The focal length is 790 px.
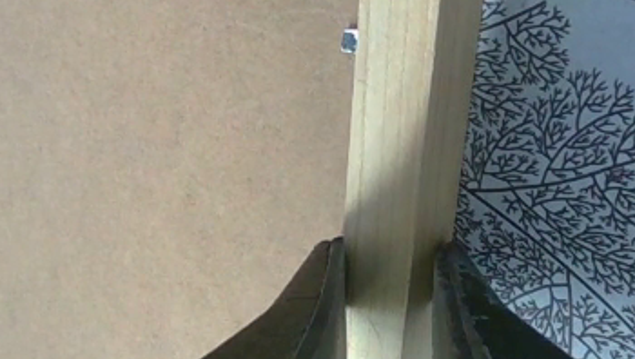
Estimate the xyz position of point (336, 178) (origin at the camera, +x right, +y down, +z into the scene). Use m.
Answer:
(0.004, 0.000, 0.152)

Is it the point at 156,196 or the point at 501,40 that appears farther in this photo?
the point at 156,196

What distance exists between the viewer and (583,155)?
127 mm

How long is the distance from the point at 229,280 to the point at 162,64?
0.05 metres

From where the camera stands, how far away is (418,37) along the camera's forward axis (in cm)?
12.6

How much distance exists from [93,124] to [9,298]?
0.09m

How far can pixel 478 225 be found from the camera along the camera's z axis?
0.475ft

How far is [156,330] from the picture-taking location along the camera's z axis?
0.21 metres

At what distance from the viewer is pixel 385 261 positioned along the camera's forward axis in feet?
0.46

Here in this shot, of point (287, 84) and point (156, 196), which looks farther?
point (156, 196)

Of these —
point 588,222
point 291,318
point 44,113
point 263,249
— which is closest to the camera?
point 291,318

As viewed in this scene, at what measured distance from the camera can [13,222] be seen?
0.24 meters

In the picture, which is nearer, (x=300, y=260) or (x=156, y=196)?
(x=300, y=260)

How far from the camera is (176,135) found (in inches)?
7.12

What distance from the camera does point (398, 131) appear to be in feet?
0.43

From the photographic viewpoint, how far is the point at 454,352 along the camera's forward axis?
9.2cm

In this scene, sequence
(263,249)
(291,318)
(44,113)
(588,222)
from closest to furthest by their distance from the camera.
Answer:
(291,318) < (588,222) < (263,249) < (44,113)

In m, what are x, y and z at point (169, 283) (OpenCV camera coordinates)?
(-0.036, 0.026, 0.201)

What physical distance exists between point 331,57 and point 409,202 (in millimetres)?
31

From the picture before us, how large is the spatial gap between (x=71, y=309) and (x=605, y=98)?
0.561 feet

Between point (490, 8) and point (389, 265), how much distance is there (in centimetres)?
4.8

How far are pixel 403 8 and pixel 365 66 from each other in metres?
0.01

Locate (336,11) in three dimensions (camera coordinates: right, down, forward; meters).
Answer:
(0.004, -0.030, 0.140)
